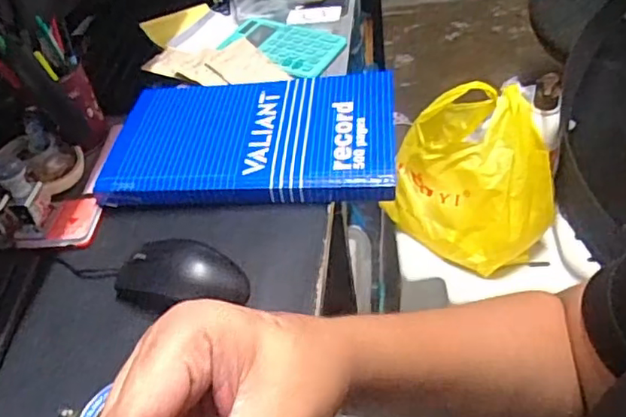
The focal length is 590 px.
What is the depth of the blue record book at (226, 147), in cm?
60.3
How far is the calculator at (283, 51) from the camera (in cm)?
75.3
